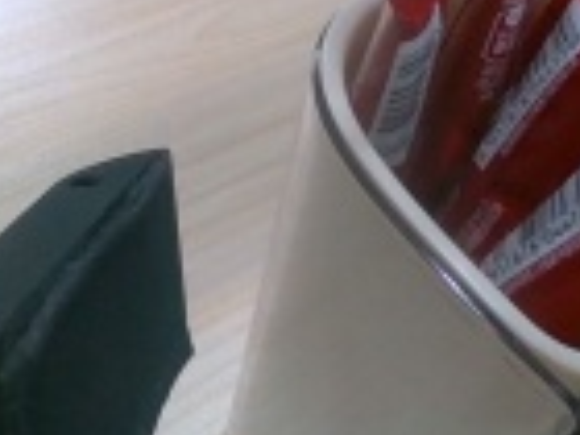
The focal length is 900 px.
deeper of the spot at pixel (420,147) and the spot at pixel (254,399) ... the spot at pixel (254,399)
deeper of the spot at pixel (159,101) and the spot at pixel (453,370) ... the spot at pixel (159,101)
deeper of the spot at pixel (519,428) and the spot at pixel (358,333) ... the spot at pixel (358,333)
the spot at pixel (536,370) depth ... 11 centimeters
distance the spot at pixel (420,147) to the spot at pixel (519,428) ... 6 centimeters
